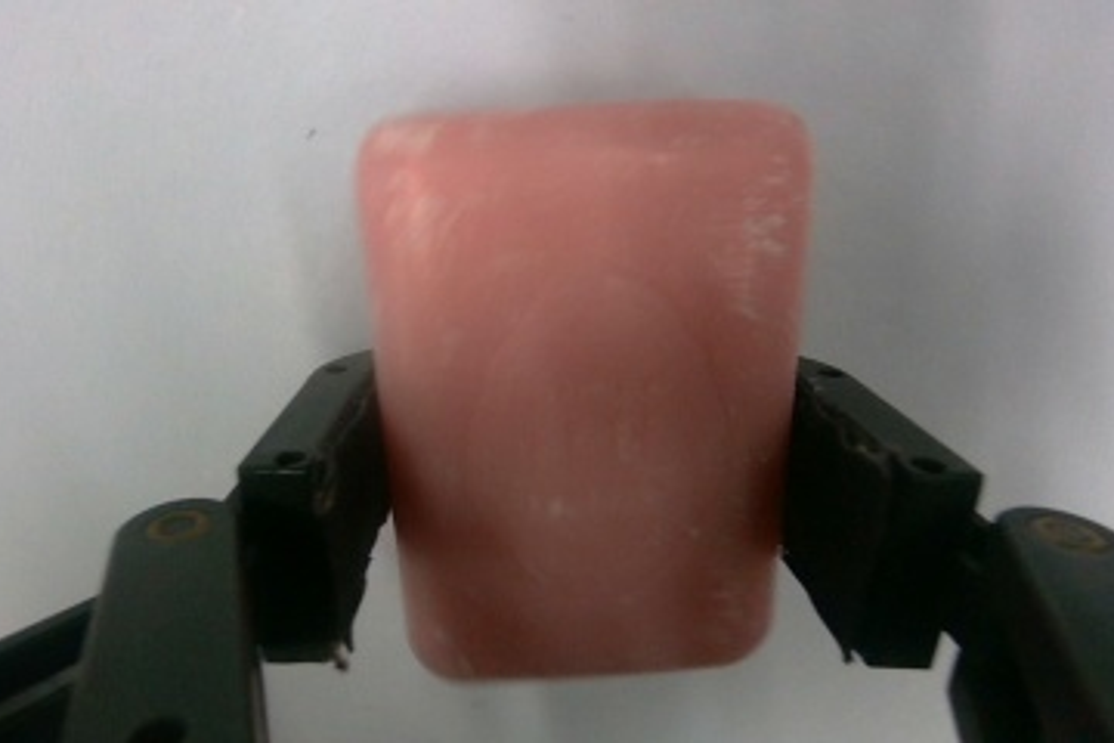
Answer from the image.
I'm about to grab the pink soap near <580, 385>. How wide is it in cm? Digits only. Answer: 4.8
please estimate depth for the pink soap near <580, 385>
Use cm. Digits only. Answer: 7.4
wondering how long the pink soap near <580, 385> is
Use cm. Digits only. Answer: 6.9
